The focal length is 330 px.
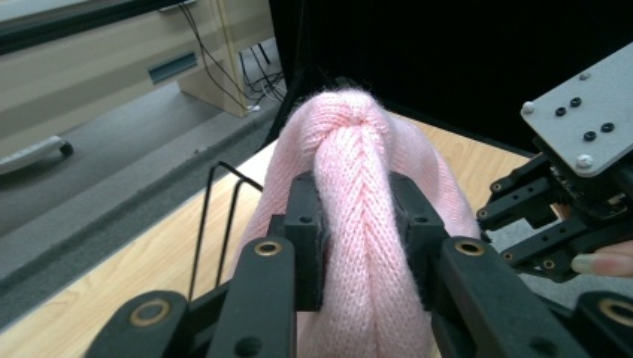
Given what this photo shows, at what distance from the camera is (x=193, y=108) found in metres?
1.76

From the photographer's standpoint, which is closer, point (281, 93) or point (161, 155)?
point (161, 155)

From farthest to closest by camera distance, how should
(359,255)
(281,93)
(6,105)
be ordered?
1. (281,93)
2. (6,105)
3. (359,255)

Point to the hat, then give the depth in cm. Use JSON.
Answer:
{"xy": [357, 185], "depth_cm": 8.8}

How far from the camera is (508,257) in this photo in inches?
8.33

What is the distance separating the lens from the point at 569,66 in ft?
2.89

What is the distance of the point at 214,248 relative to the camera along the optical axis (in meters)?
0.38

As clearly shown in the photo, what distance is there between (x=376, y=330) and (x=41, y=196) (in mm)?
1692

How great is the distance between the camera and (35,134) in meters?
1.04

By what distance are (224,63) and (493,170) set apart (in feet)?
4.38

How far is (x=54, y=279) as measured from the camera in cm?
103.6

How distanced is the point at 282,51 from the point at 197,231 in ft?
3.48

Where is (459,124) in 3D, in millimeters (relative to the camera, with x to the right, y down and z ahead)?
(525, -202, 1195)

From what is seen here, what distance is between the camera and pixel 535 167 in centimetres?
20.7

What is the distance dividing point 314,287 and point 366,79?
1354 millimetres

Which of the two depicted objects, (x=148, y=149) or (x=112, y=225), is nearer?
(x=112, y=225)

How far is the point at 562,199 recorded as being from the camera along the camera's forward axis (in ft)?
0.66

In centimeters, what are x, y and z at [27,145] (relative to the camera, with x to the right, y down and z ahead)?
(-93.0, -10.8, 103.3)
